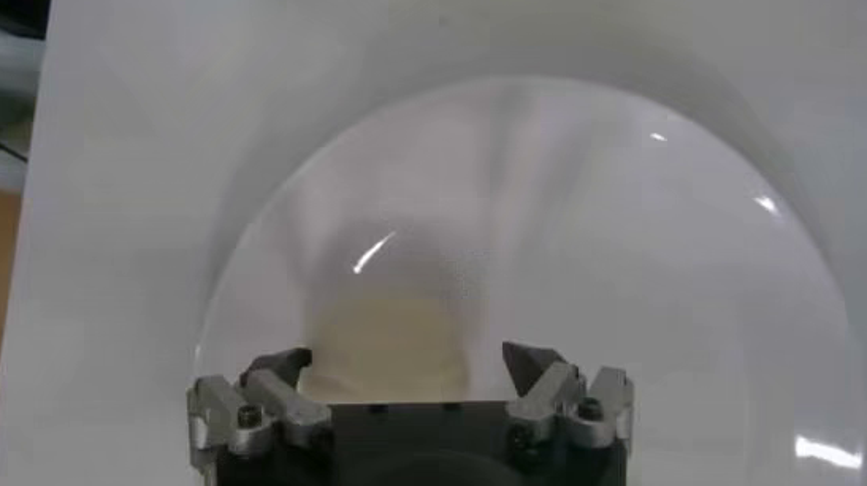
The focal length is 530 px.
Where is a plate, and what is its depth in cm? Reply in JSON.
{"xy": [527, 211], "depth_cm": 26.6}
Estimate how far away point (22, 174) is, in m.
0.86
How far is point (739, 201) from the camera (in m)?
0.27
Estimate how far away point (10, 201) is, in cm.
93.7
